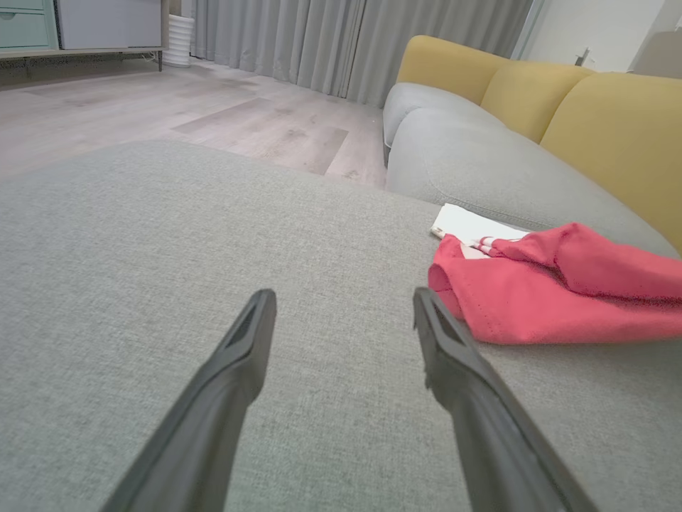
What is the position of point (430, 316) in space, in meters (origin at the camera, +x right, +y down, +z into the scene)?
(0.024, 0.017, 0.095)

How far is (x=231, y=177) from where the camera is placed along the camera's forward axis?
1.207 ft

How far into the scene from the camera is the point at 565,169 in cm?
94.9

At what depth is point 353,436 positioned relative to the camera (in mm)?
159

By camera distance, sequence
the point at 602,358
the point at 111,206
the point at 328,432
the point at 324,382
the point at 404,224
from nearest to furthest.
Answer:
the point at 328,432, the point at 324,382, the point at 602,358, the point at 111,206, the point at 404,224

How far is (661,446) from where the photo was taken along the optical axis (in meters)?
0.18

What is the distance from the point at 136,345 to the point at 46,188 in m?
0.21

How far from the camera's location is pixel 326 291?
23.4 cm

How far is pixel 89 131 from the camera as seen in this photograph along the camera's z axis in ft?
4.36

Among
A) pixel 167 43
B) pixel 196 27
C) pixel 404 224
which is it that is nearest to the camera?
pixel 404 224

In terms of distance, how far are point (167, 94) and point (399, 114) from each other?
4.476 ft

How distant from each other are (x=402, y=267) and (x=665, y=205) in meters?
0.90

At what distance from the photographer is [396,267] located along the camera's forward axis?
274 millimetres

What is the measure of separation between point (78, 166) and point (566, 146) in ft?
4.98

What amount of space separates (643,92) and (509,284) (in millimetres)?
1196

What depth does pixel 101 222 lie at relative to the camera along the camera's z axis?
0.25 meters

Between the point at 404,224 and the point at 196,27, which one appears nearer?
the point at 404,224

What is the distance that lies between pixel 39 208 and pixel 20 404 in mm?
176

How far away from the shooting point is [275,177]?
1.299ft

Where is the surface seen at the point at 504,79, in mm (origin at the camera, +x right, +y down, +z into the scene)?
(1026, -1107, 2193)

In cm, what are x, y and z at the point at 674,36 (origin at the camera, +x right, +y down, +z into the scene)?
(130.2, -86.0, 130.5)

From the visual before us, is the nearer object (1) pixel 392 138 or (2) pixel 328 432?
(2) pixel 328 432

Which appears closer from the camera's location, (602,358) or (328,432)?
(328,432)
